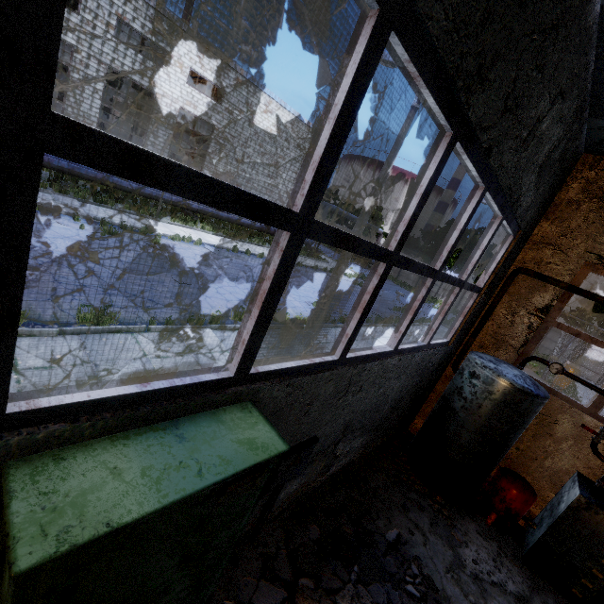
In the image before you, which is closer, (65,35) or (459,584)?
(459,584)

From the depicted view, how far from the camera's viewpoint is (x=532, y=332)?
6.12m

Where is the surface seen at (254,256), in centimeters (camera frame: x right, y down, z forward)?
(-308, -296, 1955)

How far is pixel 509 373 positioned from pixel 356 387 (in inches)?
135

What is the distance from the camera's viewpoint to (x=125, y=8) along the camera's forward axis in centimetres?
1738

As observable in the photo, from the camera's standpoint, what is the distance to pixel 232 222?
77.3 feet

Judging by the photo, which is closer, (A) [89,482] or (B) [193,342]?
(A) [89,482]

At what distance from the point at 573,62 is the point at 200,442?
520 cm

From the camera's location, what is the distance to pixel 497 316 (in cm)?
653

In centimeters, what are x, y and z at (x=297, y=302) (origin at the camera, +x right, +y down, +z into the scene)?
(-20, 2, 1415)

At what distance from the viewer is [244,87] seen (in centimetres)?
2361

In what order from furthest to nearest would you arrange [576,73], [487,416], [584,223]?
[584,223] → [487,416] → [576,73]

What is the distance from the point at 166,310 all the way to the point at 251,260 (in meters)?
10.2

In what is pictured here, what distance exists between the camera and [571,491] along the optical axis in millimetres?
5184

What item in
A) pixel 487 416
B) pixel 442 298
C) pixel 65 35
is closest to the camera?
pixel 487 416

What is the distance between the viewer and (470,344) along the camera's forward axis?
627cm

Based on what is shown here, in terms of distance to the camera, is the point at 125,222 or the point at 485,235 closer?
the point at 485,235

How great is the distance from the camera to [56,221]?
1112 cm

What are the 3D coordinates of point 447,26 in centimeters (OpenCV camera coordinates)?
(87, -164, 180)

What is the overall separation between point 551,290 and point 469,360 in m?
2.19

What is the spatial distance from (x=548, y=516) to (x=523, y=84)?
6.76 meters

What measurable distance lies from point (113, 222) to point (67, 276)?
6692 mm

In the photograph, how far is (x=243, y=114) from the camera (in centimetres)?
2452
